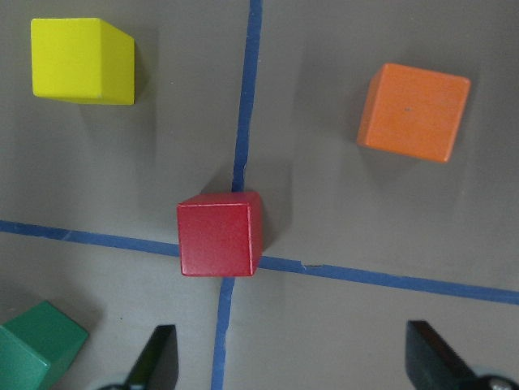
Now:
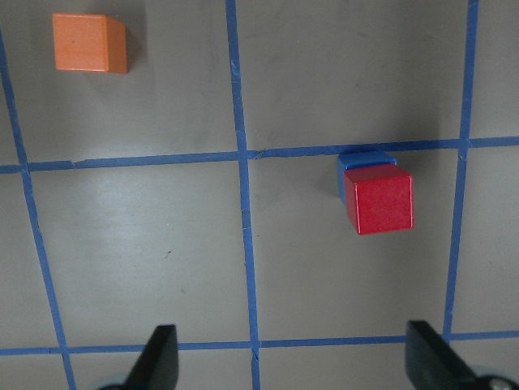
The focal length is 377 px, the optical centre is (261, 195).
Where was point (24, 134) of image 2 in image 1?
hidden
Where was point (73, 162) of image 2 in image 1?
[303, 265]
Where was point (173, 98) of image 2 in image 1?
[482, 205]
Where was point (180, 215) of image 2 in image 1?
hidden
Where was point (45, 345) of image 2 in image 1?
out of view
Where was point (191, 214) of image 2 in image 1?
hidden
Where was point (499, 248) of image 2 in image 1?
out of view
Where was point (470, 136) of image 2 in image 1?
out of view
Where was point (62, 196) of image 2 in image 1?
[273, 308]
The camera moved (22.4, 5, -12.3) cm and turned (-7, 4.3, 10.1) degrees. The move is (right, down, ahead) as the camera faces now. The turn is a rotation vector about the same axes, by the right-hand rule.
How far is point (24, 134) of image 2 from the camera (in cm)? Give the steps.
Match in image 1: hidden, so can't triangulate
Depth ~ 40.9 cm
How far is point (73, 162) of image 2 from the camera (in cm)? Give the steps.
Match in image 1: (303, 265)
Lens distortion: small
Corrected for the turn = (303, 265) rotated by (7, -4.3, -10.1) degrees = (282, 212)
Parallax in x = 282 - 73 = 209 px
Pixels from centre = 282 - 261 = 21 px
Depth = (focal length * move right - pixels from centre * move ahead) / parallax = (377 * 22.4 - 21 * (-12.3)) / 209 = (8444.8 - (-258.3)) / 209 = 8703.1 / 209 = 41.6 cm
